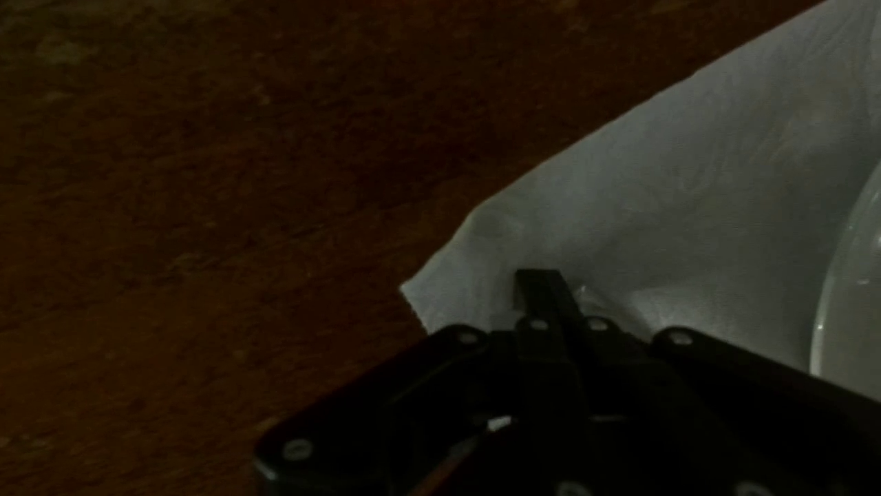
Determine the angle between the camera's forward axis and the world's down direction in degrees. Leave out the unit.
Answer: 16
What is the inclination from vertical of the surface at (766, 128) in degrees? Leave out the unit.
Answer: 86
